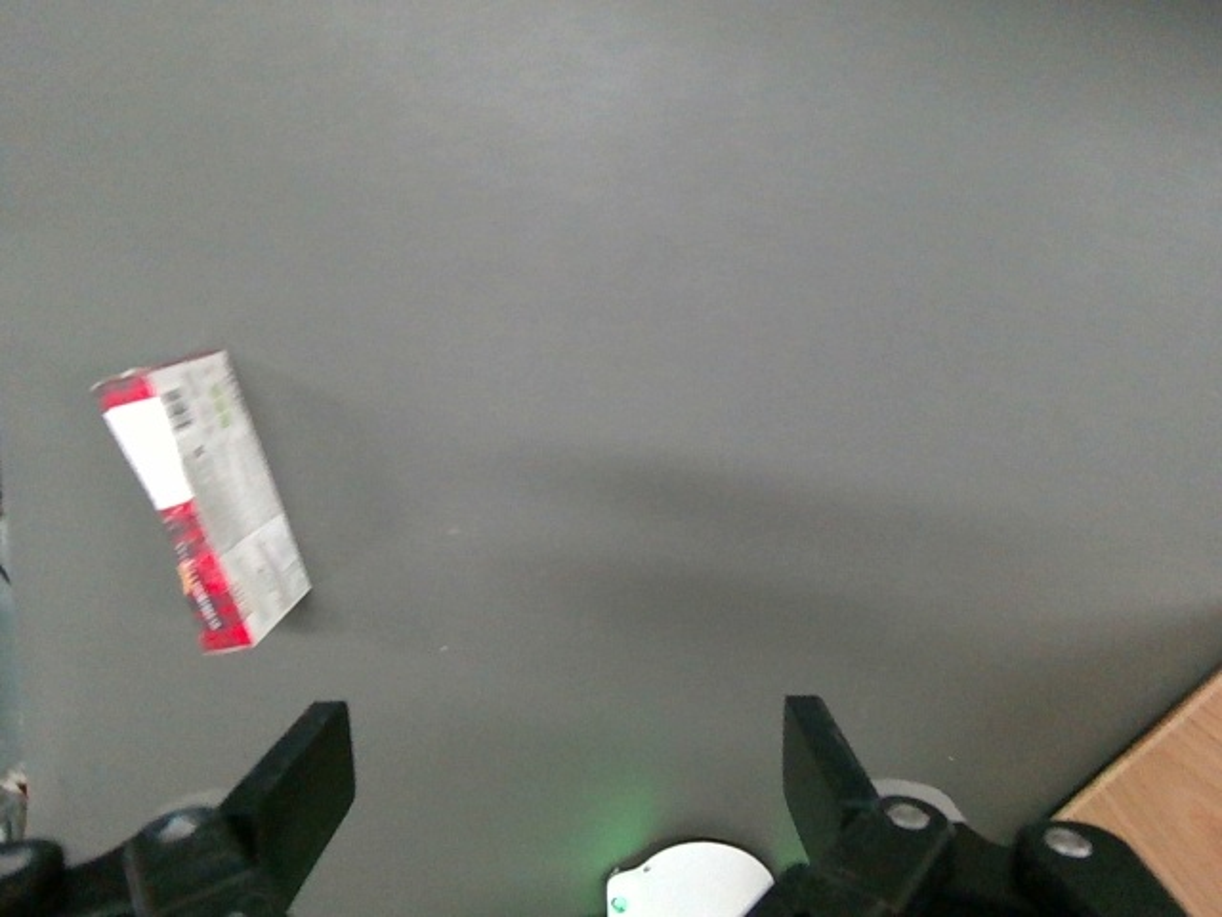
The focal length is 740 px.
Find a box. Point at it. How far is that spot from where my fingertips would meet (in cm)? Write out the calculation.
Where the fingertips would meet: at (561, 705), depth ≈ 16.3 cm
Box: at (180, 425), depth ≈ 52.1 cm
Ahead = object depth − fingertip depth = 52.1 − 16.3 = 35.8 cm
Right of the fingertips ≈ -29.6 cm
Down from the fingertips ≈ -8.3 cm
Straight-line distance = √(ahead² + right² + down²) = √(35.8² + (-29.6)² + (-8.3)²) = 47.2 cm
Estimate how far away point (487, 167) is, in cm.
53.9
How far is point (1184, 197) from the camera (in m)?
0.525
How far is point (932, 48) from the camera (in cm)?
50.5
